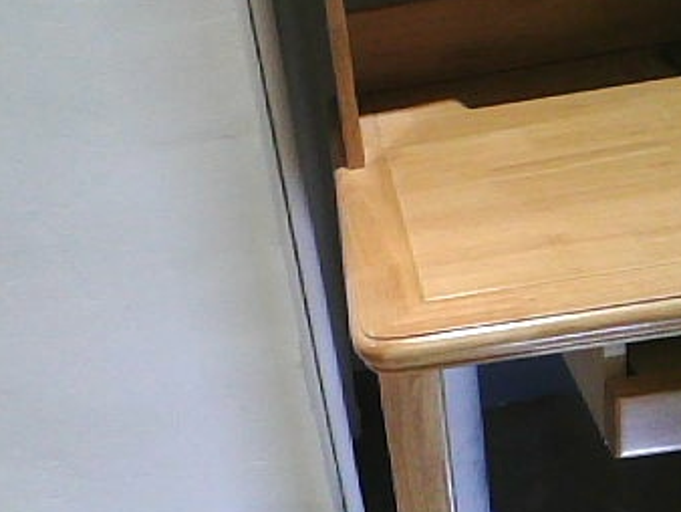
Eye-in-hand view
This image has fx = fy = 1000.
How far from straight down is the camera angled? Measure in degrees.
65 degrees
